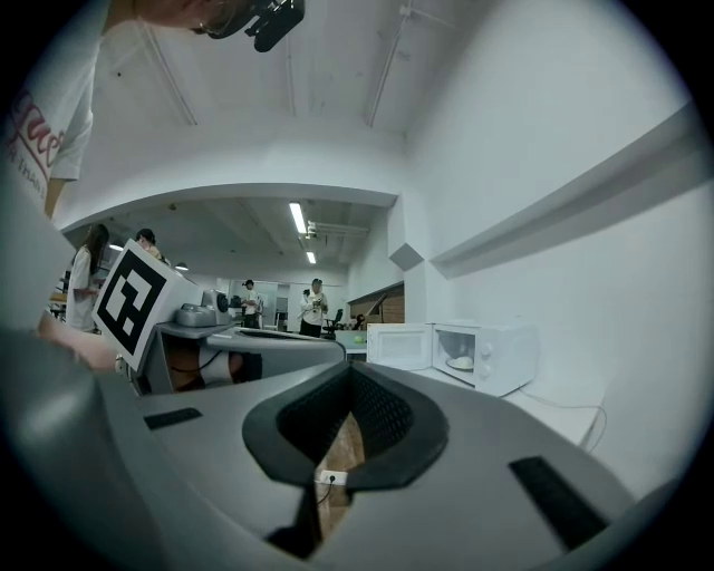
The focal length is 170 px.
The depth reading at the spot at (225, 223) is 13.2 ft.
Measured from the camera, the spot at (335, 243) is 16.1 ft away.
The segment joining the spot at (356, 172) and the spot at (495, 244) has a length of 4.3 ft.
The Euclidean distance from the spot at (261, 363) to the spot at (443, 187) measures 4.6 ft.
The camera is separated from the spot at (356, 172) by 4.8 ft.
